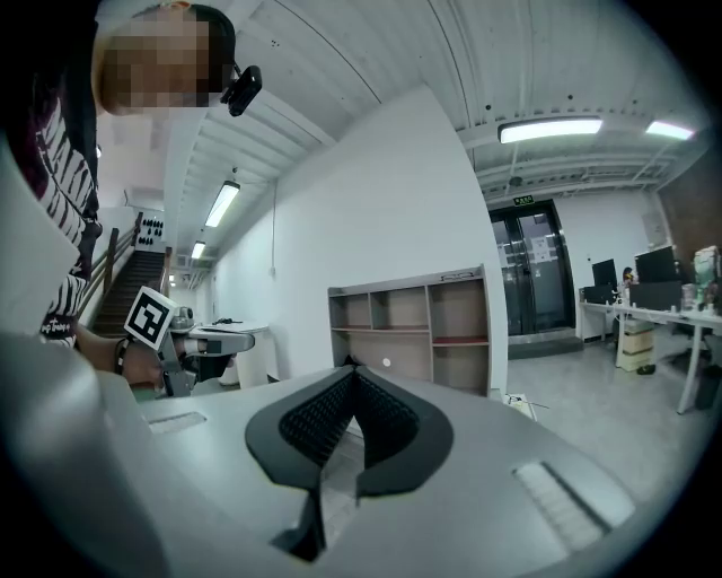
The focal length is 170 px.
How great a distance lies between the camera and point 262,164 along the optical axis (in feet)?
5.394

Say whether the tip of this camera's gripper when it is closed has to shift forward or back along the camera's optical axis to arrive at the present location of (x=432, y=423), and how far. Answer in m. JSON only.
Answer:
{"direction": "back", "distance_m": 0.056}

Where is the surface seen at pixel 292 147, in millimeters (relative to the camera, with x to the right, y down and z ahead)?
(-741, -1516, 1515)

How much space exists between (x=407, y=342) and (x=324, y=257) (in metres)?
0.861

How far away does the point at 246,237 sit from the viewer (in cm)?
238.5

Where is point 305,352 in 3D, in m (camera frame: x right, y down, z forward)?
(-0.483, 0.609, 1.409)

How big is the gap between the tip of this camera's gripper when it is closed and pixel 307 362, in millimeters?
1509

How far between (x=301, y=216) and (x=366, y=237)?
0.811m

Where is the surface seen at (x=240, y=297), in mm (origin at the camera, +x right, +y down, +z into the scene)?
(-1906, 215, 2406)

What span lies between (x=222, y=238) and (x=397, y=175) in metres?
4.113

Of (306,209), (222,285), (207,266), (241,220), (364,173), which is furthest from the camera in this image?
(207,266)

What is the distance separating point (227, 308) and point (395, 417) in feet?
12.920

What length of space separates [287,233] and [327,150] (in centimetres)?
91.9

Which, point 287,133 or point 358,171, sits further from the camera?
point 287,133

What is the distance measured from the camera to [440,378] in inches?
30.89

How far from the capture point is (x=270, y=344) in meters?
1.781

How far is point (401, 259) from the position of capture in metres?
0.947

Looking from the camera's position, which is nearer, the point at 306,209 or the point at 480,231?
the point at 480,231

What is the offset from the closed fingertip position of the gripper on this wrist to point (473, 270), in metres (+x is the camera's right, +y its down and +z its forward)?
(0.552, -0.119, 0.621)

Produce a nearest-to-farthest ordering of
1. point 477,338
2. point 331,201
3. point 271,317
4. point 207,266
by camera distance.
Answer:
point 477,338
point 331,201
point 271,317
point 207,266

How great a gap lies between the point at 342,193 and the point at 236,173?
5.377ft

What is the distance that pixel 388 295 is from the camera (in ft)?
3.241

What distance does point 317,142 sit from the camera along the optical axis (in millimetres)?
1493

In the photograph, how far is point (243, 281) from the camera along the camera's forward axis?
2.359m

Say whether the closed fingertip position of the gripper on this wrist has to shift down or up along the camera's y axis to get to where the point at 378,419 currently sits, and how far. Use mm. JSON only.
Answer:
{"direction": "down", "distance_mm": 23}

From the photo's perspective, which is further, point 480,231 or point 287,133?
point 287,133

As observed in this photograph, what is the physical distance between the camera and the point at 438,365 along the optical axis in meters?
0.799
